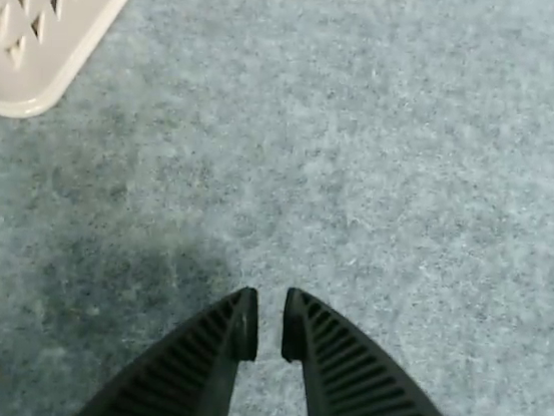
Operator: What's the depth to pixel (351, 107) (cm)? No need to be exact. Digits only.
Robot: 24
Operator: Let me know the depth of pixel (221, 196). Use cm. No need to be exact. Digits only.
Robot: 20
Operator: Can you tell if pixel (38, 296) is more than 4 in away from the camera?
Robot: yes
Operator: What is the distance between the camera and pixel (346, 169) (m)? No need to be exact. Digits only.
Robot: 0.22
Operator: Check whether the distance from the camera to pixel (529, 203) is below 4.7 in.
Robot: no
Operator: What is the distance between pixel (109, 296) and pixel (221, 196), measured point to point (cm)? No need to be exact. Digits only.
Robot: 6
